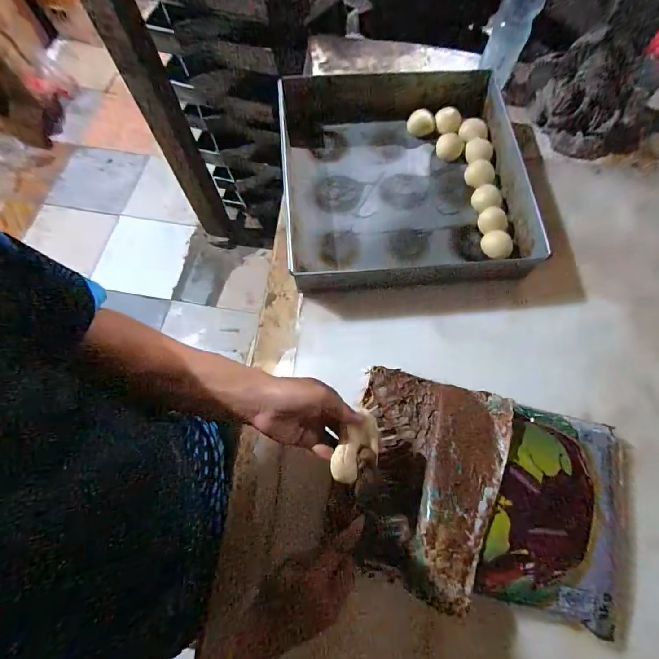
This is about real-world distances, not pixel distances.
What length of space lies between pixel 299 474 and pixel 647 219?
78.0 centimetres

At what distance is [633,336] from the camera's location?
1.818ft

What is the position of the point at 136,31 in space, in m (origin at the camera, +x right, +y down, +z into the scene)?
(-0.562, -0.871, 1.123)

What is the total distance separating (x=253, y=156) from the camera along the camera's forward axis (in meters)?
1.477

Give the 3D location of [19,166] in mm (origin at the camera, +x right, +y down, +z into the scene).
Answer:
(-1616, -849, 2013)

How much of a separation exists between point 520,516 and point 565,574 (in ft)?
0.250

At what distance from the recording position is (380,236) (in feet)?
2.107

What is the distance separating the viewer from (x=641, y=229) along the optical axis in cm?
63.9

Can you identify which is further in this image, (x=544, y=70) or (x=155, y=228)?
(x=155, y=228)

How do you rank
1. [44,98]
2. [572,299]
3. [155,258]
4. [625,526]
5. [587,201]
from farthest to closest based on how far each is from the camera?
1. [44,98]
2. [155,258]
3. [587,201]
4. [572,299]
5. [625,526]

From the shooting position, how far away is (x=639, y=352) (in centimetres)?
54.4

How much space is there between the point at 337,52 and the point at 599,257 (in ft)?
2.268

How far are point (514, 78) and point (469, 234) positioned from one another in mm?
441

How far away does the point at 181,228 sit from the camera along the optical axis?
181.4cm

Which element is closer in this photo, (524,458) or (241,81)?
(524,458)

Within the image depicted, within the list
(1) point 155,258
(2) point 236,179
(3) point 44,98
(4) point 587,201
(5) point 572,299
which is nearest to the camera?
(5) point 572,299

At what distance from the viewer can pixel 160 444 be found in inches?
16.71

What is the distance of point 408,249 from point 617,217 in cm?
41.4

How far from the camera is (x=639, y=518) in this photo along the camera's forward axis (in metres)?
0.451

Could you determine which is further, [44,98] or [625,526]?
[44,98]

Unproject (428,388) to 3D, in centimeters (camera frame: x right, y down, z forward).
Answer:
(14.5, 8.6, 50.3)

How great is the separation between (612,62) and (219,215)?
1560 mm

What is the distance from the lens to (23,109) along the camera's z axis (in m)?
1.915
